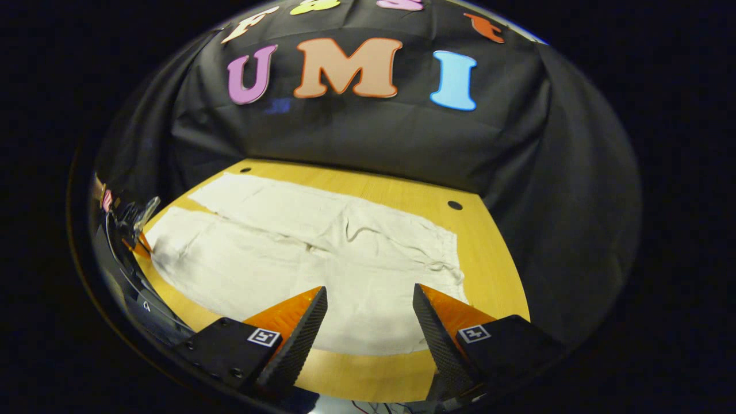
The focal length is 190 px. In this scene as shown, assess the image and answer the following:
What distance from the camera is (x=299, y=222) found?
40.7 centimetres

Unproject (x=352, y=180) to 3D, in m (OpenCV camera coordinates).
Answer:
(-0.056, -0.125, 0.647)

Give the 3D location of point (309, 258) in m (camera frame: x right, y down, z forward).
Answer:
(-0.108, 0.097, 0.313)

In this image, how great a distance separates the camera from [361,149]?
23.96 inches

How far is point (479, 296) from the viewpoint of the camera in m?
0.272

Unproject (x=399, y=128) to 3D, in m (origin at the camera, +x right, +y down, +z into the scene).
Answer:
(0.104, -0.313, 0.548)

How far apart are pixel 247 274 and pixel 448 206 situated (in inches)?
23.19

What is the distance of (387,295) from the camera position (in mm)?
268

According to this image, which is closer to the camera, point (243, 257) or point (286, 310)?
point (286, 310)

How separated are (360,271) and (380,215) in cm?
19.3

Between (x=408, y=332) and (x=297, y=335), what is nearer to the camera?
(x=297, y=335)

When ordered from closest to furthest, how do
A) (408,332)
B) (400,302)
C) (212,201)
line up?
(408,332) < (400,302) < (212,201)

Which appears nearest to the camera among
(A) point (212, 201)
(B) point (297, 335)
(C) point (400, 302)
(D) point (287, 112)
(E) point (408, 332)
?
(B) point (297, 335)

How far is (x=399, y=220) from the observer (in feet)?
1.470

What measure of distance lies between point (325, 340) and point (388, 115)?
2.172 feet

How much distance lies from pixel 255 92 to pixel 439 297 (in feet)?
2.625

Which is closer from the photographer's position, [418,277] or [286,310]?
[286,310]

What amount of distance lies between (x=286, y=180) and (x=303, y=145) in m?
0.167

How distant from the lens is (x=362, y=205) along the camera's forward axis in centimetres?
49.1

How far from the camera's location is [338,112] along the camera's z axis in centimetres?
52.7

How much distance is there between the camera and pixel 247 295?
0.224 m

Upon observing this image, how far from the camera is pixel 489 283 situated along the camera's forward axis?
0.298m

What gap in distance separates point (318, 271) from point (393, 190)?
1.381 feet
